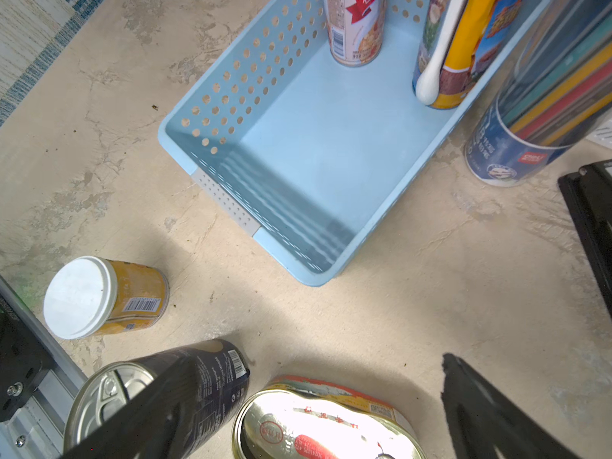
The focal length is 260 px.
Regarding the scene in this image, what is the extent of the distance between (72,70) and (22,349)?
1.300 feet

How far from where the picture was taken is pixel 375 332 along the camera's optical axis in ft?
0.793

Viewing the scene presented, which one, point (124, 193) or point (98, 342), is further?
point (124, 193)

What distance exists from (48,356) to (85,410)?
0.693 feet

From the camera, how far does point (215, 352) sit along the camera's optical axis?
0.233 m

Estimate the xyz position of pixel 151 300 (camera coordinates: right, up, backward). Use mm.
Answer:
(-160, -69, -278)

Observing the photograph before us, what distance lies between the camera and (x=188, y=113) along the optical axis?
26.0 centimetres

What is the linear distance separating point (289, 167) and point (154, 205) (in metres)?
0.180

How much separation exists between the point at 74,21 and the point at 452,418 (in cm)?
76.6

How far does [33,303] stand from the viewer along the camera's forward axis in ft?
1.122

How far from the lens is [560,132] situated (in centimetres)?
16.4

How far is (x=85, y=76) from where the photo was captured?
0.429 metres

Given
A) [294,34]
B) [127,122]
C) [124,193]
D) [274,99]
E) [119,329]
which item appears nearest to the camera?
[119,329]

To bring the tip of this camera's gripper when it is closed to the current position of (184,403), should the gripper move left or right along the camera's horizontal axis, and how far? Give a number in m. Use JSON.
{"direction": "left", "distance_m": 0.046}

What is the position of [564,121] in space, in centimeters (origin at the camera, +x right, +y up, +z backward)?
(16.6, 6.5, -15.5)

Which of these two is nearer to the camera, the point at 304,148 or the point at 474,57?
the point at 474,57

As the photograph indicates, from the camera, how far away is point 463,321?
22.7 cm

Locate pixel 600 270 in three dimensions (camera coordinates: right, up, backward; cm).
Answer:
(25.1, -3.3, -20.6)

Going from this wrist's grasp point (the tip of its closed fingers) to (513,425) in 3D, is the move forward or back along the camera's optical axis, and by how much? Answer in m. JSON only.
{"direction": "back", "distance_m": 0.034}

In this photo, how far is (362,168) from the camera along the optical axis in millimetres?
283

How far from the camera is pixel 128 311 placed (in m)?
0.256

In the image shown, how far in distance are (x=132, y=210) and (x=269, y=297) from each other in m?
0.217

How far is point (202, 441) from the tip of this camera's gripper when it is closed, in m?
0.155

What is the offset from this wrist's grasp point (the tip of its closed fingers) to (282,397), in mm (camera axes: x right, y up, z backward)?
(-24, -75, -114)

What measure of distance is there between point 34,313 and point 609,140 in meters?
0.655

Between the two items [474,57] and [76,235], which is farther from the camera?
[76,235]

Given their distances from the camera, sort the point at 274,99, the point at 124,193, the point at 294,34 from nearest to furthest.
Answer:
the point at 294,34, the point at 274,99, the point at 124,193
